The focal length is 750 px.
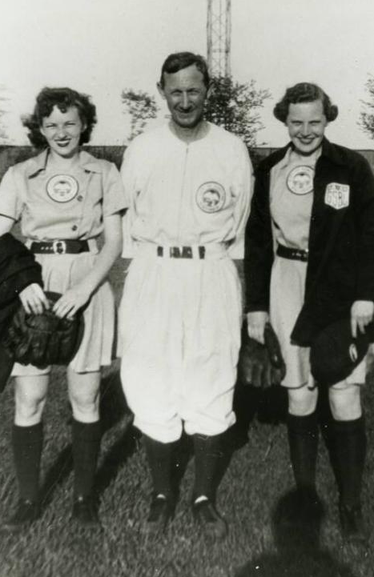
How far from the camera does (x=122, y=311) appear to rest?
367 centimetres

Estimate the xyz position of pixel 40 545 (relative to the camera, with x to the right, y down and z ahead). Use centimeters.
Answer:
(-66, 115, 337)

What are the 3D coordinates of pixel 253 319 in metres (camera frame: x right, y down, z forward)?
(0.33, 0.15, 3.70)

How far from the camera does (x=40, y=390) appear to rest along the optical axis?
3480 mm

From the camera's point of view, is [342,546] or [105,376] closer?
[342,546]

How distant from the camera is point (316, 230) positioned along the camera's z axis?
11.2 feet

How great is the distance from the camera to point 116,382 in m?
5.86

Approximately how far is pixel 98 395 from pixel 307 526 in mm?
1178

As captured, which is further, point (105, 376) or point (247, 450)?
point (105, 376)

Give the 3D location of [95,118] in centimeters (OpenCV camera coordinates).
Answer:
(-43, -81, 354)

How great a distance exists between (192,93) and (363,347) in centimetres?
142

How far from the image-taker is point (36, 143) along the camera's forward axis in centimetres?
357

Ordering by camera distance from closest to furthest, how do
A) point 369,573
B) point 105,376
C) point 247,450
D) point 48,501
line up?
1. point 369,573
2. point 48,501
3. point 247,450
4. point 105,376

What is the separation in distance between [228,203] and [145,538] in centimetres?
161

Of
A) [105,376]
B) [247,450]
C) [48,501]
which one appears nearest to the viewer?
[48,501]

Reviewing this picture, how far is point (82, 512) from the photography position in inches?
142

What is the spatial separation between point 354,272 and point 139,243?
3.37ft

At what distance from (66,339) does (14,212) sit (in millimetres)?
634

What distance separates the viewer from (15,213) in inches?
135

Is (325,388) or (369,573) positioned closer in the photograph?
(369,573)

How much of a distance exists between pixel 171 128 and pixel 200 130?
0.46 ft

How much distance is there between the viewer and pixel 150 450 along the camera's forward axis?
3.70m

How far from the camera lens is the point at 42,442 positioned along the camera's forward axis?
360cm
